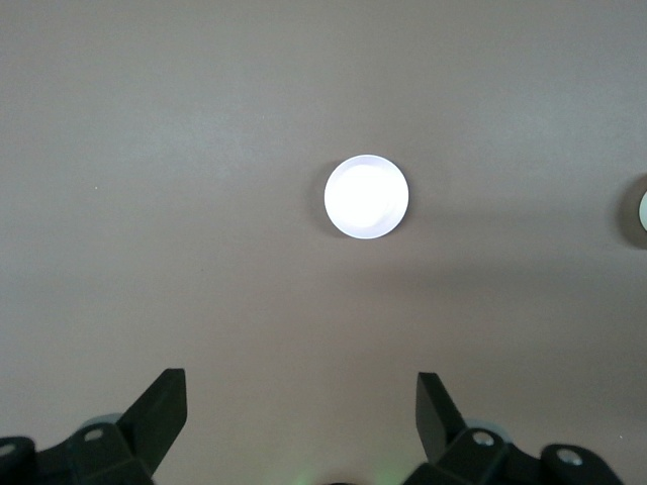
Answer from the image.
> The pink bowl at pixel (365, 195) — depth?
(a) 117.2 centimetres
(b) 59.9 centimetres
b
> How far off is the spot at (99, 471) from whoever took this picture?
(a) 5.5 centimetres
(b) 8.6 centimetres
b
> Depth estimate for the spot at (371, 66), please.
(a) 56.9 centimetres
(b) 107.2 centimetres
a
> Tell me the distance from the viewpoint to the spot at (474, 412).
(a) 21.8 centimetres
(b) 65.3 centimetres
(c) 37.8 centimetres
b
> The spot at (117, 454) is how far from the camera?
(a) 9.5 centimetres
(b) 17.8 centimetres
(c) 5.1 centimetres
a
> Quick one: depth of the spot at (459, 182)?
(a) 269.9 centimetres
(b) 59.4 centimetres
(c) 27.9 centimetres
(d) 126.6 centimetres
b
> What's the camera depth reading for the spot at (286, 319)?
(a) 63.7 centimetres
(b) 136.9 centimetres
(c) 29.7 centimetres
a
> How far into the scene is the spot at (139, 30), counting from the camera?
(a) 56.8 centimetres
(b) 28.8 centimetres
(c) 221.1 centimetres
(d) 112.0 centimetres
a
